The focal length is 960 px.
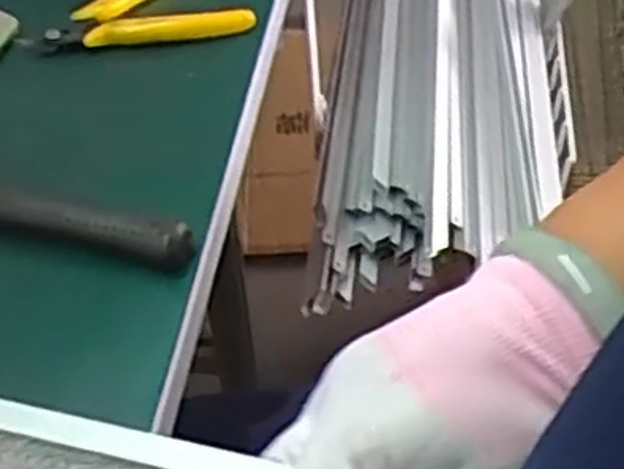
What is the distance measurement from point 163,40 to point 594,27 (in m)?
0.607

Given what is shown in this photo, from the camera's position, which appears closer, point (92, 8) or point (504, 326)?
point (504, 326)

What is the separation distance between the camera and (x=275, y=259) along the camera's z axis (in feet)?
4.661

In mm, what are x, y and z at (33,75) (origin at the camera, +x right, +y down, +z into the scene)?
(-147, -84, 511)

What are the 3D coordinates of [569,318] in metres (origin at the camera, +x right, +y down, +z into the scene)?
(0.080, 0.026, 0.294)

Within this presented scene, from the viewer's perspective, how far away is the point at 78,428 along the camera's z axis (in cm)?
33.5

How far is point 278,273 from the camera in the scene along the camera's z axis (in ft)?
4.624

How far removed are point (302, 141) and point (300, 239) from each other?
0.229m

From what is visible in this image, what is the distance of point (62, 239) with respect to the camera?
41.3cm

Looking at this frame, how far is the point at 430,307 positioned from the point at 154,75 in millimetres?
262

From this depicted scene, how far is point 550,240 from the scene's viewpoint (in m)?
0.314

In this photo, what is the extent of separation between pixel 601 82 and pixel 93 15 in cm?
57.7

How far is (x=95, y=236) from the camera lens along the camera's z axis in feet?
1.334

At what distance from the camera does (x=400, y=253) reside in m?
0.650

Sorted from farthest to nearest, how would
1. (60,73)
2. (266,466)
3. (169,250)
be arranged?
(60,73) > (169,250) > (266,466)

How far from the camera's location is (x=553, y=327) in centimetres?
29.4

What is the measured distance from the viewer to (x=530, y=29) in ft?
2.604

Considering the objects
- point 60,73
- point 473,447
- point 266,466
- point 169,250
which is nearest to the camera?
point 473,447

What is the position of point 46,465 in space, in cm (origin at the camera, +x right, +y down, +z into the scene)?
(-9.2, 8.0, 33.1)

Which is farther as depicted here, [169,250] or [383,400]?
[169,250]

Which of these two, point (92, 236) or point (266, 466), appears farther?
point (92, 236)

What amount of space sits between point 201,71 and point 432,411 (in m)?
0.289

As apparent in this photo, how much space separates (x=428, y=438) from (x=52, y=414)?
0.449ft
